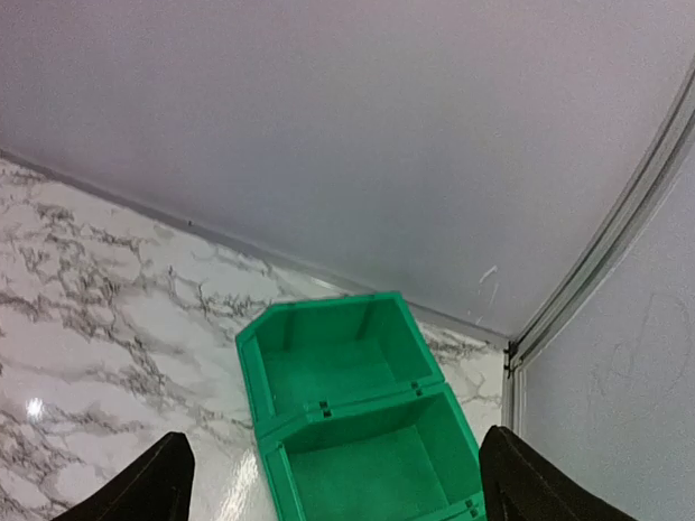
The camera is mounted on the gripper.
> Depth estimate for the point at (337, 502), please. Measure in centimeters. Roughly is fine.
31
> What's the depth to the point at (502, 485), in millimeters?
83
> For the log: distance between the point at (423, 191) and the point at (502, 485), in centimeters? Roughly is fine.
38
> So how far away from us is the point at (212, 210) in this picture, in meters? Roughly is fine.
0.54
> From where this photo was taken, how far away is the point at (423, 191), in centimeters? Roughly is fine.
44
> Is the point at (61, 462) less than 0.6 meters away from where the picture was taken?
Yep
